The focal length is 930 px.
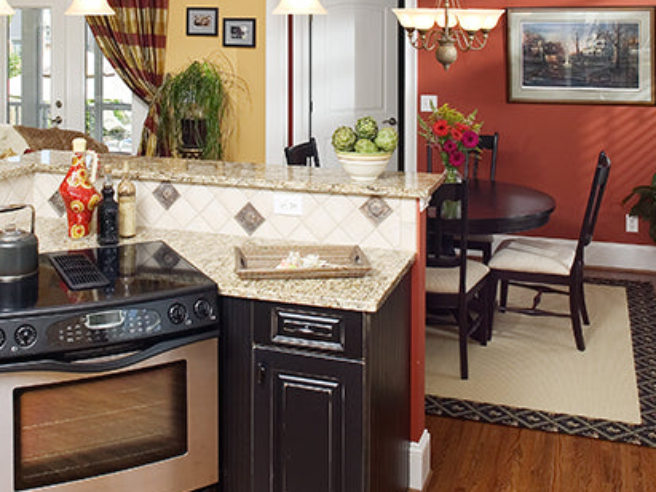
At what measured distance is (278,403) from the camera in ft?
8.88

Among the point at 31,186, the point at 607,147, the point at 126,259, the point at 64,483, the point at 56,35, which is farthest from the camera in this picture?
the point at 56,35

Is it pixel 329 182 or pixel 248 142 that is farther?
pixel 248 142

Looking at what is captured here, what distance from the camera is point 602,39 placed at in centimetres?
678

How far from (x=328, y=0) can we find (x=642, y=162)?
105 inches

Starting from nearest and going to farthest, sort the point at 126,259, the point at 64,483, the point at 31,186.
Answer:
the point at 64,483
the point at 126,259
the point at 31,186

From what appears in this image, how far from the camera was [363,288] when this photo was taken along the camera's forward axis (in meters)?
2.72

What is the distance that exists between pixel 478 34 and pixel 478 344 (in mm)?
2690

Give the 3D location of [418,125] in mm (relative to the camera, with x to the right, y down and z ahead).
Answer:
(694, -924, 7165)

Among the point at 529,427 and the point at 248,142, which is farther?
the point at 248,142

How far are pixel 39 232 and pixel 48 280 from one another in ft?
2.94

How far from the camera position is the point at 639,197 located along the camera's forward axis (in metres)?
6.84

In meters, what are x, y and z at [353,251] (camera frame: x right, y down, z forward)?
(0.08, 0.02, 3.04)

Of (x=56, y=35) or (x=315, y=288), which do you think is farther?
(x=56, y=35)

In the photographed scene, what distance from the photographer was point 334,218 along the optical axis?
3.31 metres

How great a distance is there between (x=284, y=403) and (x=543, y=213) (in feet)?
8.59

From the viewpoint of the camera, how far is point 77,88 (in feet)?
27.0

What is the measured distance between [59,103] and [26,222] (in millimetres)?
4999

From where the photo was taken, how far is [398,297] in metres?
3.01

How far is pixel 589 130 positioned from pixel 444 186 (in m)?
2.44

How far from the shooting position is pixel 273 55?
24.4ft

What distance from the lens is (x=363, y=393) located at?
262 cm

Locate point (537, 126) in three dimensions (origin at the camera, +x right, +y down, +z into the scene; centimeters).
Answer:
(155, -88, 697)
